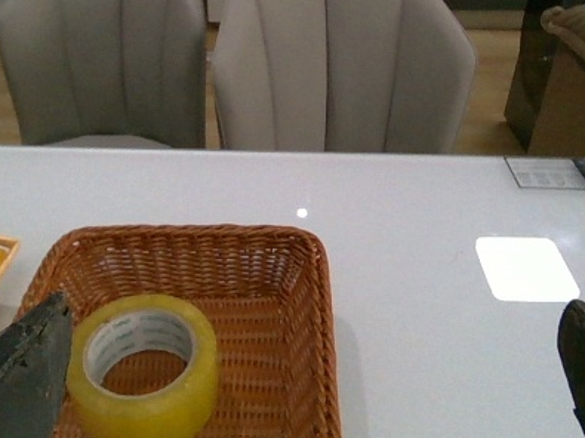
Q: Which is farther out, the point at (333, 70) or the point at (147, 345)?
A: The point at (333, 70)
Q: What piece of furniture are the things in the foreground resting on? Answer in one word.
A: Table
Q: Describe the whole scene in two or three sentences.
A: A brown woven basket holding a thick roll of yellowish tape sits on a white surface, with a flat white square off to the right. Grey padded chairs stand along the far side. Dark gripper parts show at the left and right edges of the photo.
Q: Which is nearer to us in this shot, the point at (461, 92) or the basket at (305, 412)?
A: The basket at (305, 412)
